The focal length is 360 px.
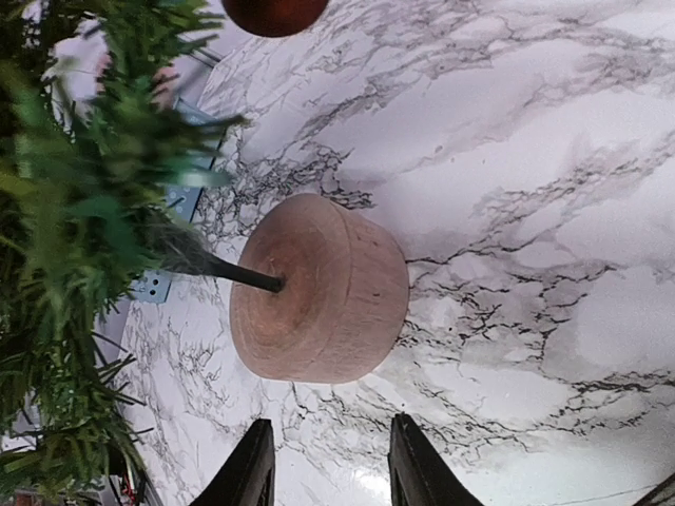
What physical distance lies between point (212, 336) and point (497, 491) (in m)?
0.291

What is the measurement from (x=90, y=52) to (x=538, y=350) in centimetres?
83.0

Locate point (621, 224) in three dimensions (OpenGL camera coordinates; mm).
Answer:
(127, 11, -122)

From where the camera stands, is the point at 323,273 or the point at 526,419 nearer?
the point at 526,419

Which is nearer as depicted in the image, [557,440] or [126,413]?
[557,440]

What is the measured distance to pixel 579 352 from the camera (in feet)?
0.404

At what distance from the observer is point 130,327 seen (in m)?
0.591

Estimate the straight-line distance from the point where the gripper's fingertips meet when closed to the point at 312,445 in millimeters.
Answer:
140

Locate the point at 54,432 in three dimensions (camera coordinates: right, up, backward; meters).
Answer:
(-0.097, -0.064, -0.091)

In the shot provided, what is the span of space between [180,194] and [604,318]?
470 millimetres

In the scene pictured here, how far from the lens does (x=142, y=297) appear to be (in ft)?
1.476

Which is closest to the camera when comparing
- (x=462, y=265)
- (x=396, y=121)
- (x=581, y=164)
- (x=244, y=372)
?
(x=581, y=164)

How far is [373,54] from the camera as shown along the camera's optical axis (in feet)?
0.935

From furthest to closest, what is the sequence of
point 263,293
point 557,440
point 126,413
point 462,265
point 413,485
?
1. point 126,413
2. point 263,293
3. point 462,265
4. point 557,440
5. point 413,485

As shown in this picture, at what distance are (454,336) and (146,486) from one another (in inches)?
19.16

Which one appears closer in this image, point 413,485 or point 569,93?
point 413,485

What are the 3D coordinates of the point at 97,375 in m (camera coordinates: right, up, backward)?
(-0.086, -0.047, -0.112)

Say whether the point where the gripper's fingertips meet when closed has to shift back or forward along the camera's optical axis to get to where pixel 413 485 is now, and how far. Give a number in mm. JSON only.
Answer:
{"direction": "back", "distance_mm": 26}

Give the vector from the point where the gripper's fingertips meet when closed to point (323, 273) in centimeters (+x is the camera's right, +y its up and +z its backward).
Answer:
(-0.4, 4.0, -8.5)

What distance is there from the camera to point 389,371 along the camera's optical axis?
0.624 feet

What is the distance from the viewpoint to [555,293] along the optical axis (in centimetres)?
13.8

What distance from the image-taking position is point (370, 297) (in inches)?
6.83

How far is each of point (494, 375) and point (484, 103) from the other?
152mm

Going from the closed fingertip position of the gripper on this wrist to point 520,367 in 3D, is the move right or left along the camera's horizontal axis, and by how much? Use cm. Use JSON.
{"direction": "right", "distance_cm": 8.4}

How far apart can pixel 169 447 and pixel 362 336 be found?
1.109ft

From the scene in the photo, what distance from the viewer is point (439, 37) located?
0.765 feet

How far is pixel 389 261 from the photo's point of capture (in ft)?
0.627
